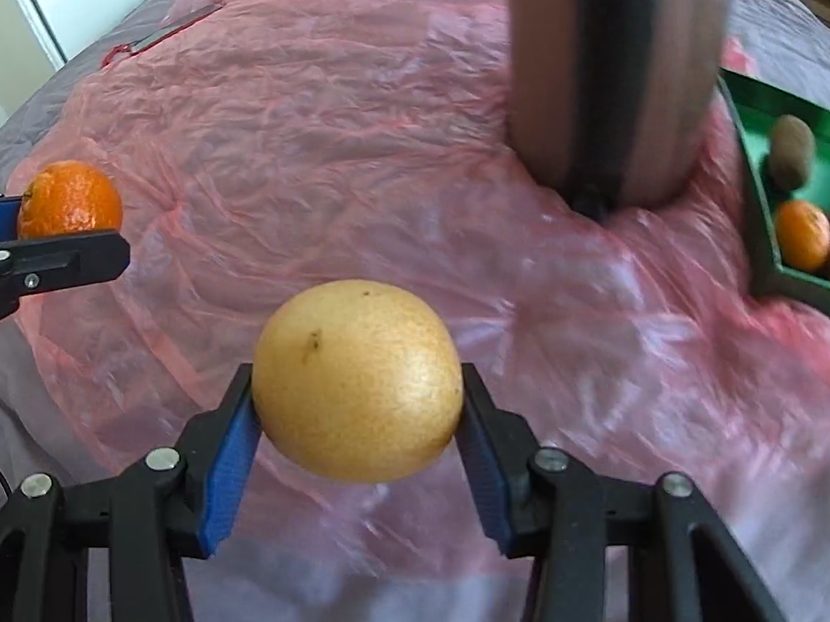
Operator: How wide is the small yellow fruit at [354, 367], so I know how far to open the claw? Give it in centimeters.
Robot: ~5 cm.
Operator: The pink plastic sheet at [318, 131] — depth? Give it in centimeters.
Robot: ~32 cm.
